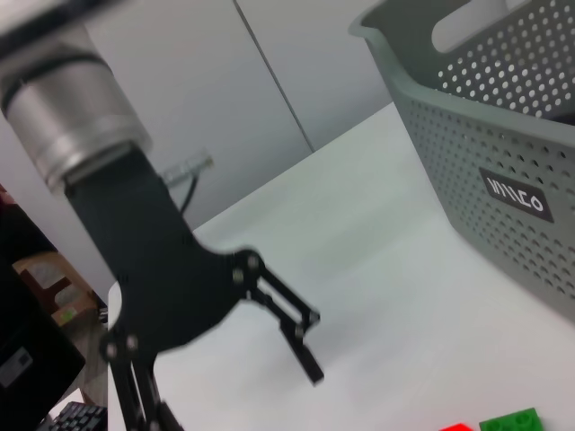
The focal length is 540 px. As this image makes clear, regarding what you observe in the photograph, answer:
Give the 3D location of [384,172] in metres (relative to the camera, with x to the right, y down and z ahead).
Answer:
(0.104, -0.052, 0.613)

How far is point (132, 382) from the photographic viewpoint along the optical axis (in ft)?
0.987

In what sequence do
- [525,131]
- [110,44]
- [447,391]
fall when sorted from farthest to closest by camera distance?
[110,44] → [447,391] → [525,131]

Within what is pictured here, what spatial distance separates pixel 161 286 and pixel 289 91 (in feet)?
1.689

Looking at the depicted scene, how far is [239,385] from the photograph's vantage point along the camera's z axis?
44.4 cm

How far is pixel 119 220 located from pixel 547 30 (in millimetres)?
398

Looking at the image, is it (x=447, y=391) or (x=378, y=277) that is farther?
(x=378, y=277)

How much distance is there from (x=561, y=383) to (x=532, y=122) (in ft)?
0.522

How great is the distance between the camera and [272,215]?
663 millimetres

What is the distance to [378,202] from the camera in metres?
0.568

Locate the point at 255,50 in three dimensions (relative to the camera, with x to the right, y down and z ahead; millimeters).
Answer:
(-50, -223, 726)

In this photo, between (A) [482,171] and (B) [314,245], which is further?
(B) [314,245]

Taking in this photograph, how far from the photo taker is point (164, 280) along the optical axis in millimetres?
296

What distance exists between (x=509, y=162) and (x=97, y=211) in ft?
0.722

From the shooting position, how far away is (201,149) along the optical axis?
761 millimetres

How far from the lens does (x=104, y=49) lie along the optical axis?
0.679m

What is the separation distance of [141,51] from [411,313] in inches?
19.05

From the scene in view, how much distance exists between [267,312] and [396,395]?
17.2 cm

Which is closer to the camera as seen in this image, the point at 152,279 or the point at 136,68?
the point at 152,279

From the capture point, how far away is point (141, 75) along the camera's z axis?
0.701 m

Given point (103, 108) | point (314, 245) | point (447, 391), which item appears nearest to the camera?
point (103, 108)

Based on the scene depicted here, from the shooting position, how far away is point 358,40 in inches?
29.89

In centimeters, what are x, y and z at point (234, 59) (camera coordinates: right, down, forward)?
(-7.8, -21.1, 72.3)
